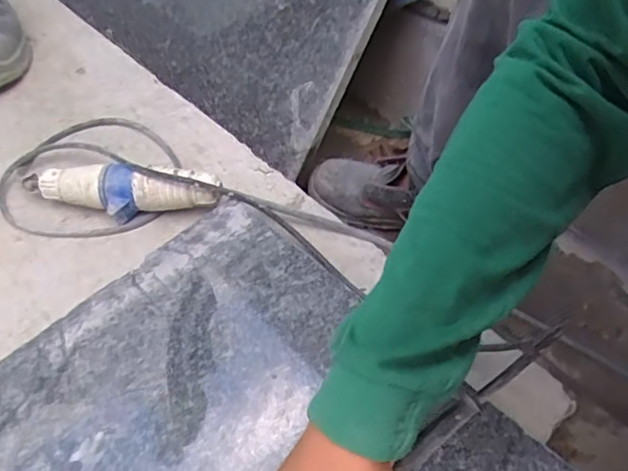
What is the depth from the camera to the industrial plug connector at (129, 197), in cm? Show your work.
Edges: (37, 186), (216, 201)
True size across the line of sight ≈ 19.5 cm
Size in pixels = √((216 − 37)² + (201 − 186)²) = 180 px
Focal length ≈ 560 px
Depth = focal length × true size ÷ size in pixels = 560 × 19.5 ÷ 180 = 60.7 cm
